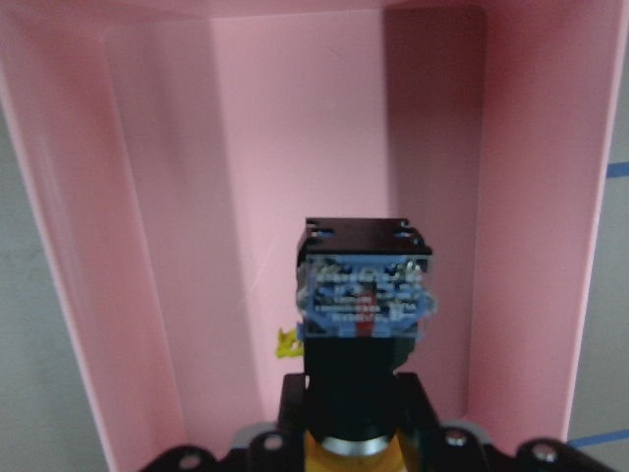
> Range to the surface at column 471, row 147, in mm? Answer in a sentence.
From the look of it, the surface at column 471, row 147 is 287 mm from the camera.
> I'd like the distance from the camera to the surface at column 366, row 273. Answer in mm. Answer in a sentence.
Along the camera's viewing axis, the surface at column 366, row 273 is 105 mm out.
> Looking at this photo, what's the depth of the surface at column 452, row 108, in mm? Answer in a sentence.
The surface at column 452, row 108 appears at a camera distance of 278 mm.
> From the camera's point of view, is the surface at column 458, row 88 or the surface at column 47, row 28 farther away? Answer in a sentence.
As for the surface at column 47, row 28 and the surface at column 458, row 88, the farther away is the surface at column 458, row 88.
> How far do you reckon the surface at column 458, row 88 is from the surface at column 47, row 28, in mm? Answer in a sentence.
The direct distance between the surface at column 458, row 88 and the surface at column 47, row 28 works out to 215 mm.
> What's the depth of the surface at column 489, row 294 in this frame, in mm? Answer in a sentence.
From the look of it, the surface at column 489, row 294 is 301 mm from the camera.
> Guess how far the surface at column 361, row 411 is from the lens. Answer in mm. Answer in a sentence.
Seen from the camera, the surface at column 361, row 411 lies at a depth of 126 mm.
